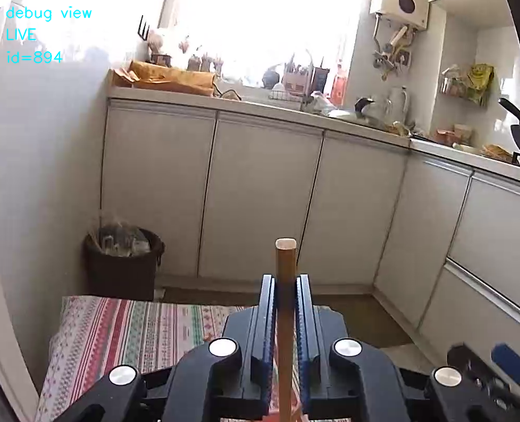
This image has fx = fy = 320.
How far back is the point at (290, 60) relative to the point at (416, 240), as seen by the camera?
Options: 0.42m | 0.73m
0.42m
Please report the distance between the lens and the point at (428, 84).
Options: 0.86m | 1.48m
1.48m
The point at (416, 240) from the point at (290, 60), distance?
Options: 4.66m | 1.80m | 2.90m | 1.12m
1.12m
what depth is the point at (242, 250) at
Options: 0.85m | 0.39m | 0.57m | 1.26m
1.26m
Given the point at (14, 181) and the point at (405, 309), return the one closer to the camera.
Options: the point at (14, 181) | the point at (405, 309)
the point at (14, 181)
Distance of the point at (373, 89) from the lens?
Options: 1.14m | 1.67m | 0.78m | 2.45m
1.67m
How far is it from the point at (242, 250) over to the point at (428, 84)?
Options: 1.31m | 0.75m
1.31m
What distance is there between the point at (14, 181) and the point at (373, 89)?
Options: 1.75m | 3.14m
1.75m
